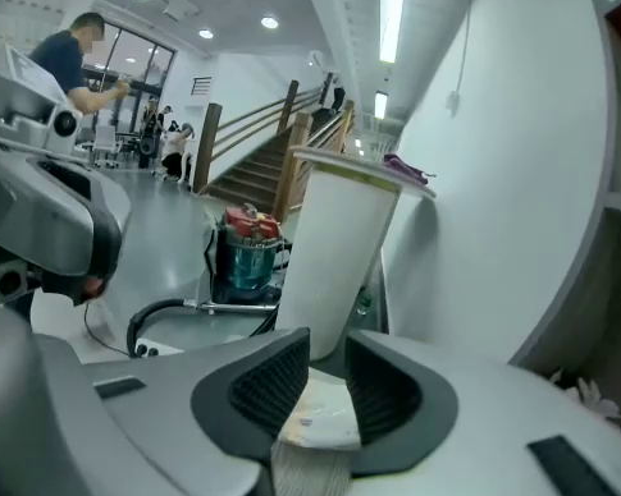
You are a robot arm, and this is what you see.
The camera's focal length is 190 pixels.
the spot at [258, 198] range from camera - 2.42 m
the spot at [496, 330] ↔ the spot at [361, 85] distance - 3.97 m
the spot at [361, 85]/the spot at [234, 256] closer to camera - the spot at [234, 256]
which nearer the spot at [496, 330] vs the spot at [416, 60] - the spot at [496, 330]
